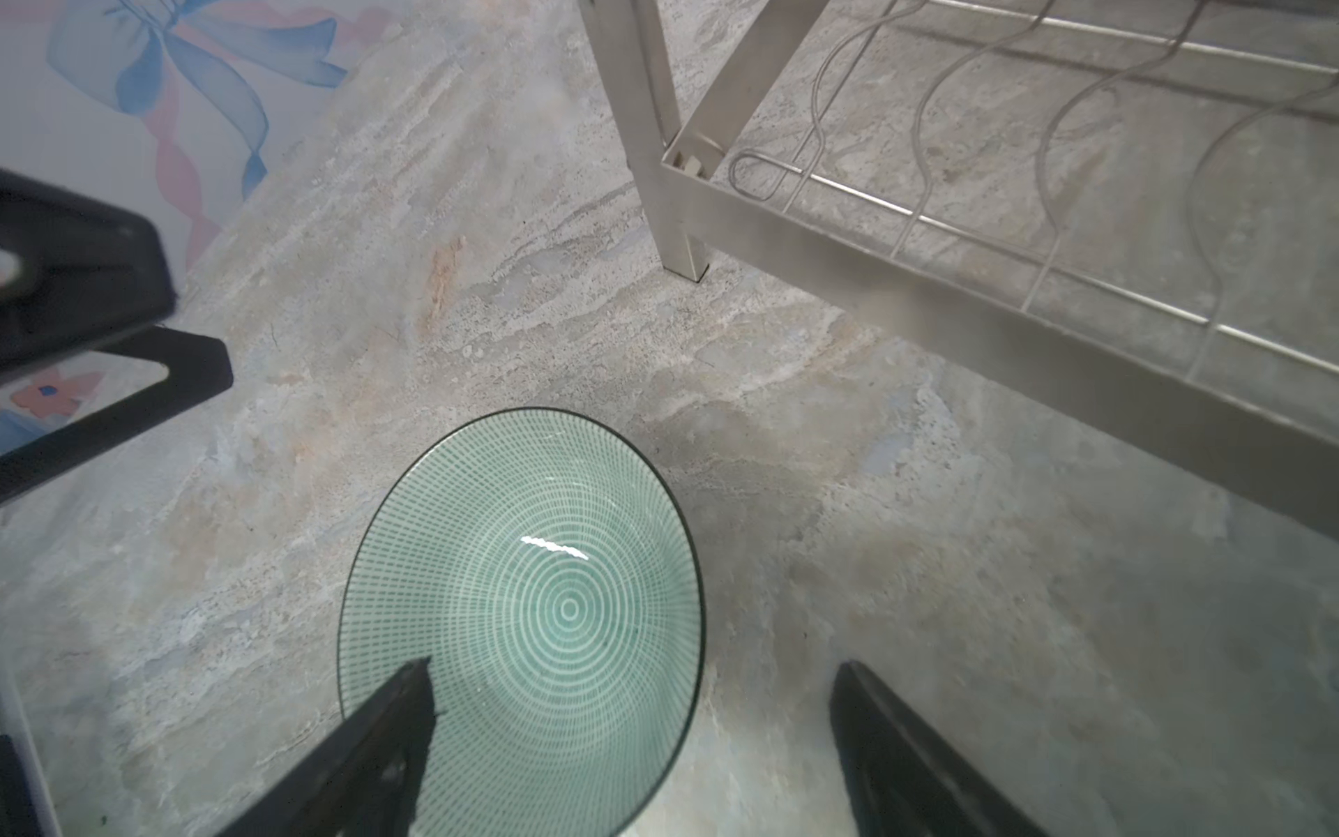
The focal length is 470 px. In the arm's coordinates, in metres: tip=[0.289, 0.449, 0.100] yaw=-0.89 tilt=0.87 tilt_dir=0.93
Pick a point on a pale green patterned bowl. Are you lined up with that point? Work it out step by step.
Pale green patterned bowl: at (523, 573)
Where the gripper would land if lowered vertically: (692, 653)
Gap right in the picture ≈ -0.062 m
Gap up in the picture ≈ 0.026 m
Picture right, in the arm's axes = (cos(yaw), sin(yaw)) = (cos(-0.89), sin(-0.89)) = (0.629, -0.777)
Picture up, in the arm's axes = (-sin(yaw), cos(yaw)) = (0.777, 0.629)
Move = gap right × picture right + gap up × picture up = -0.062 × (0.629, -0.777) + 0.026 × (0.777, 0.629) = (-0.019, 0.065) m
New position = tip + move = (0.289, 0.449) + (-0.019, 0.065) = (0.270, 0.514) m
Distance to move = √((-0.019)² + 0.065²) = 0.068 m
Lined up (within 0.02 m)? 0.068 ≥ 0.02, so no
